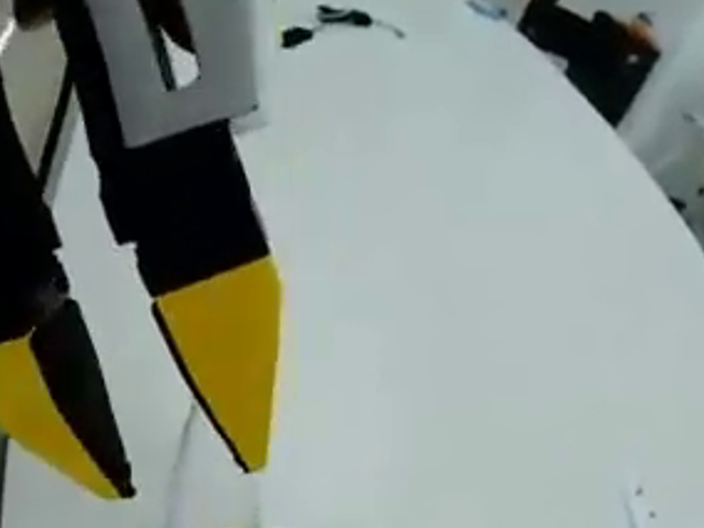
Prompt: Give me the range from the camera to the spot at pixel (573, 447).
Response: ~0.489 m

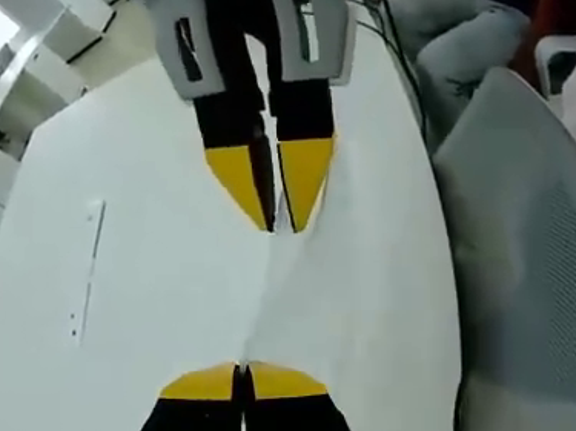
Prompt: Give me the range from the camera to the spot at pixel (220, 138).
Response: ~0.133 m

